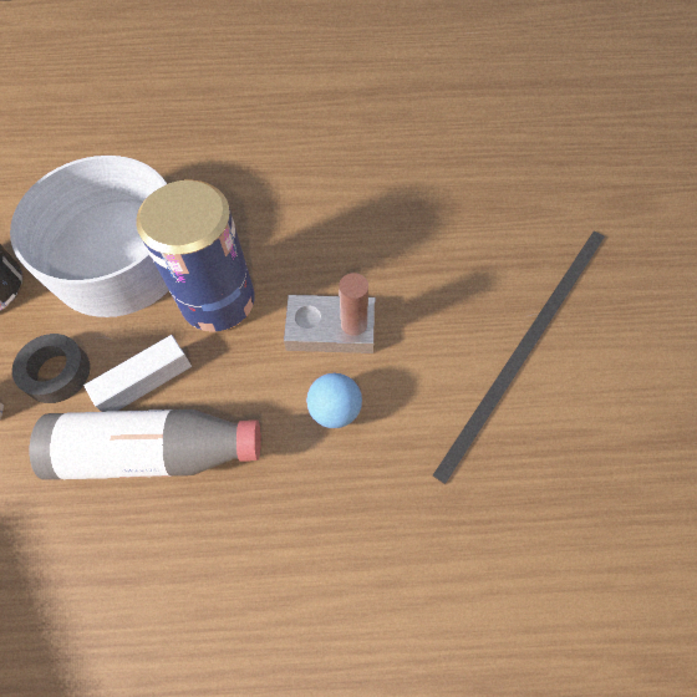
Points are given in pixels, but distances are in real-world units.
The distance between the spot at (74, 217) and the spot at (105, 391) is 19.6 cm.
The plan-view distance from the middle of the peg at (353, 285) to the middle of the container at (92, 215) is 23.3 cm.
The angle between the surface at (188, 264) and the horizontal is 90°.
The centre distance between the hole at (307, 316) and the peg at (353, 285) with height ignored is 4.0 cm.
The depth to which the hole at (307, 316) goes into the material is 0.7 cm.
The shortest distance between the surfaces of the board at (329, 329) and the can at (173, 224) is 3.2 cm.
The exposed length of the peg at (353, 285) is 5.9 cm.
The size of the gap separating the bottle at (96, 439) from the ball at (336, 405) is 3.9 cm.
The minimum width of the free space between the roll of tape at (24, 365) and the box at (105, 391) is 1.6 cm.
